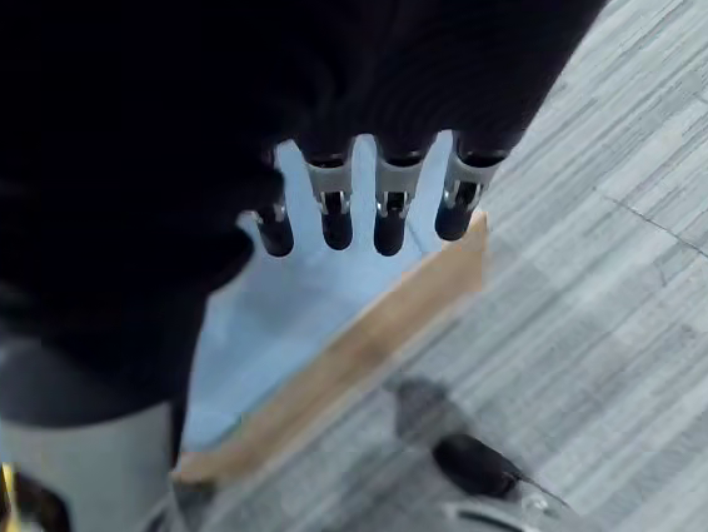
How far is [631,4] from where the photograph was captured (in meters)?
0.754

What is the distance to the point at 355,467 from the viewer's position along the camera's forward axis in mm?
572

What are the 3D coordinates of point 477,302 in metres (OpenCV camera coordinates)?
(0.195, 0.058, 0.625)

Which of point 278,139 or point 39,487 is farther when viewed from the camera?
point 39,487

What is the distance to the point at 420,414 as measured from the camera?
57.9 centimetres

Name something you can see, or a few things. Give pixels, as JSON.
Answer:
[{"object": "box", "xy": [299, 297]}]

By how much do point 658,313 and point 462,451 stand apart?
326 mm

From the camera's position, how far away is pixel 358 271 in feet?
1.206

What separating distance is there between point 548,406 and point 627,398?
94mm

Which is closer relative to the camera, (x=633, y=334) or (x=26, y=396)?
(x=26, y=396)

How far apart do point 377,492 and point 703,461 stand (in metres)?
0.405

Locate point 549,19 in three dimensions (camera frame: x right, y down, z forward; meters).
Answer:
(0.033, -0.042, 0.070)

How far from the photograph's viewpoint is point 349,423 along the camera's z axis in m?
0.602

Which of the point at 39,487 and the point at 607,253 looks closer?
the point at 39,487

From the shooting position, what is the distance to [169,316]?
0.297 feet

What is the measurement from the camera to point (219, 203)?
74 millimetres

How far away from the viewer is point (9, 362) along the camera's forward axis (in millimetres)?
83

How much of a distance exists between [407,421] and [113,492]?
0.517 m
